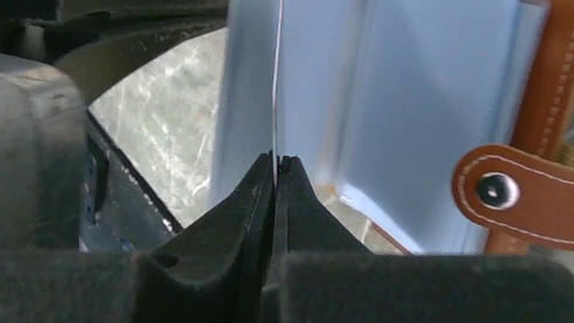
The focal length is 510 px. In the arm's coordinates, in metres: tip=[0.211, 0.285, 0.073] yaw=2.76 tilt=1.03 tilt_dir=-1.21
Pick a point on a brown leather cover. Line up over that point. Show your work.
Brown leather cover: at (520, 230)
Where the gripper would land: (374, 140)
Gap right in the picture ≈ 0.056 m
Gap up in the picture ≈ -0.011 m
Picture right, in the arm's axes = (cos(yaw), sin(yaw)) = (cos(2.76), sin(2.76)) = (-0.928, 0.372)
Picture up, in the arm's axes = (-sin(yaw), cos(yaw)) = (-0.372, -0.928)
Move = gap right × picture right + gap up × picture up = 0.056 × (-0.928, 0.372) + (-0.011) × (-0.372, -0.928) = (-0.048, 0.031) m
New position = tip + move = (0.211, 0.285) + (-0.048, 0.031) = (0.163, 0.316) m
Length of the move = √((-0.048)² + 0.031²) = 0.057 m
Lined up already (within 0.02 m)? 0.057 ≥ 0.02, so no
